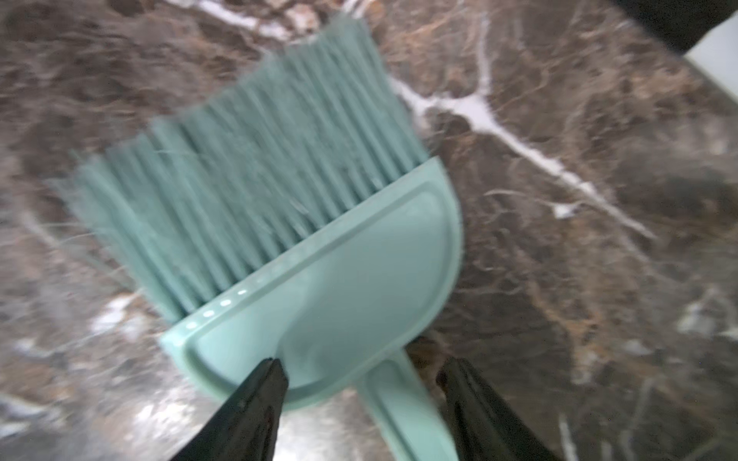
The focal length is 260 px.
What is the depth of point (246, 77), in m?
0.109
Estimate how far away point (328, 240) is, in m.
0.104
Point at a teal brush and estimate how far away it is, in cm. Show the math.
Position in the image: (275, 212)
Endpoints: (176, 362), (457, 204)
Apparent span = √((457 - 176)² + (362 - 204)²) = 322 px
Real span ≈ 12.4 cm
Depth = focal length · real span / apparent span = 260 · 12.4 / 322 = 10.0 cm
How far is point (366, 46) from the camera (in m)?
0.114
